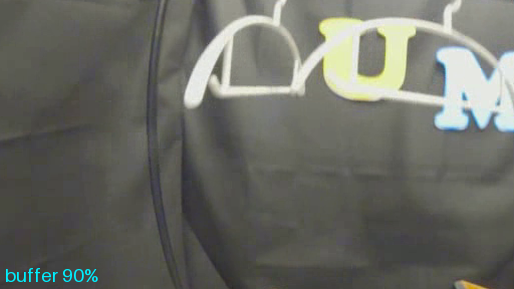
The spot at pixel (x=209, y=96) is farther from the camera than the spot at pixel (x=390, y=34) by 20.6 cm.
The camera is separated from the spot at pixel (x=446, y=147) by 98.0 cm.
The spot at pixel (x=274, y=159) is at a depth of 120.3 cm.
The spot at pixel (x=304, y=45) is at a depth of 117.3 cm.
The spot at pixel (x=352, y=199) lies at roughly 112.3 cm from the camera.
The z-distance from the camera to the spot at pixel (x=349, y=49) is 107.6 cm.
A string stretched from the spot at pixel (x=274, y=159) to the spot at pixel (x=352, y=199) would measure 33.0 cm.
